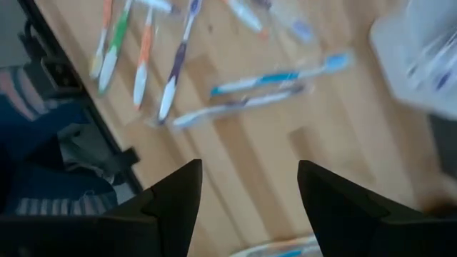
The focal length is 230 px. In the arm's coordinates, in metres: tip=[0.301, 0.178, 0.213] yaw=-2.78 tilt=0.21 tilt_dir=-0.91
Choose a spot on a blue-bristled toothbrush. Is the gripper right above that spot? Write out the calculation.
Blue-bristled toothbrush: pixel (337, 61)
Going straight down, the gripper lands at: (246, 118)
Offset right in the picture ≈ 0.120 m
Offset up in the picture ≈ 0.077 m
Picture right, in the arm's axes = (cos(yaw), sin(yaw)) = (cos(-2.78), sin(-2.78)) = (-0.935, -0.354)
Picture up, in the arm's axes = (-sin(yaw), cos(yaw)) = (0.354, -0.935)
Move = offset right * picture right + offset up * picture up = 0.120 * (-0.935, -0.354) + 0.077 * (0.354, -0.935) = (-0.085, -0.114) m
Target = tip + move = (0.301, 0.178) + (-0.085, -0.114) = (0.216, 0.064) m
Length of the move = sqrt((-0.085)^2 + (-0.114)^2) = 0.142 m
Lined up (within 0.02 m)? 0.142 >= 0.02, so no
